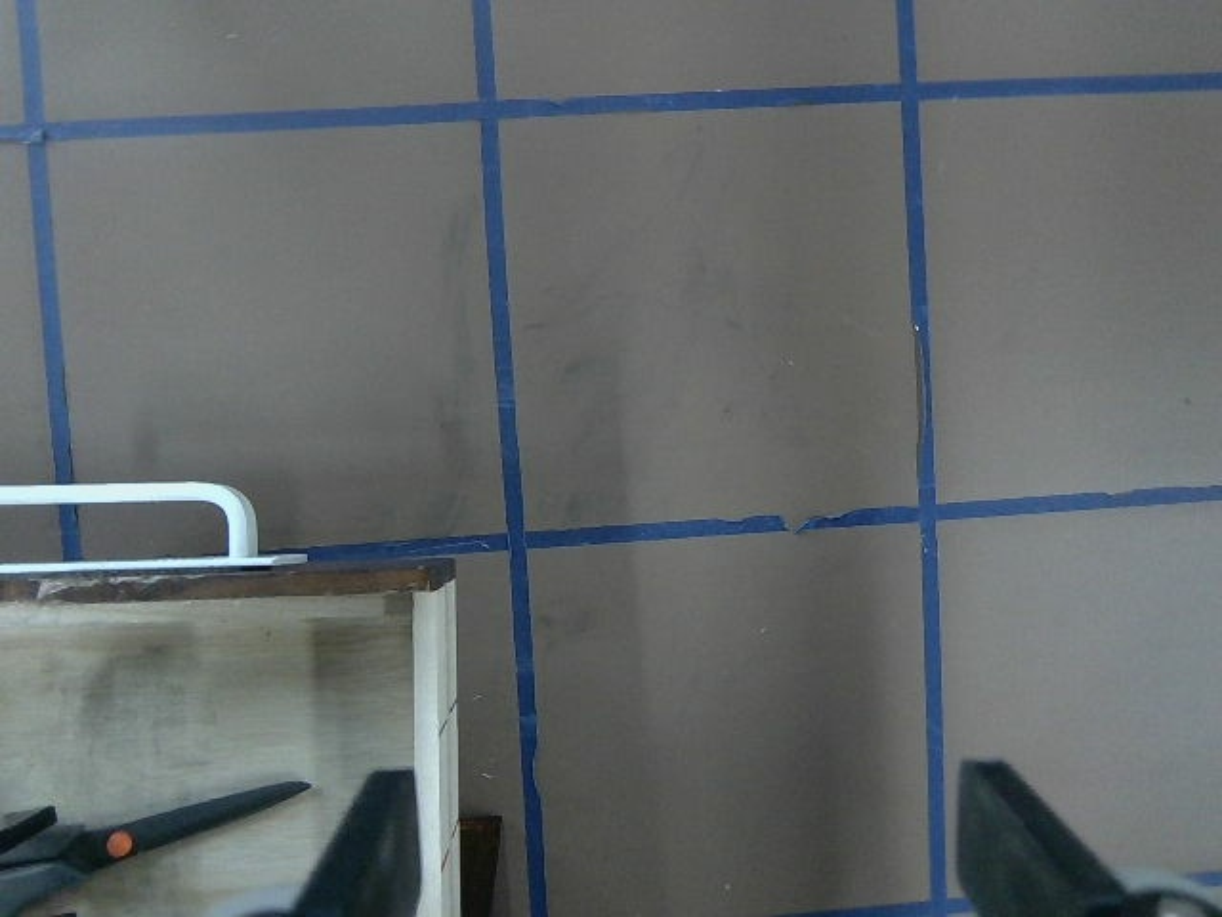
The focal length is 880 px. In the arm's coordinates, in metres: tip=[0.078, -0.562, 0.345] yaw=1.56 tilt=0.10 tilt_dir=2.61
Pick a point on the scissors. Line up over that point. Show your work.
Scissors: pixel (48, 858)
Going straight down, the gripper lands at: (608, 555)
Offset right in the picture ≈ -0.235 m
Offset up in the picture ≈ -0.101 m
Picture right, in the arm's axes = (cos(yaw), sin(yaw)) = (cos(1.56), sin(1.56)) = (0.011, 1.000)
Picture up, in the arm's axes = (-sin(yaw), cos(yaw)) = (-1.000, 0.011)
Move = offset right × picture right + offset up × picture up = -0.235 × (0.011, 1.000) + (-0.101) × (-1.000, 0.011) = (0.098, -0.236) m
New position = tip + move = (0.078, -0.562) + (0.098, -0.236) = (0.176, -0.798) m
Distance to move = √(0.098² + (-0.236)²) = 0.256 m
Lined up to begin with (within 0.02 m)? 0.256 ≥ 0.02, so no
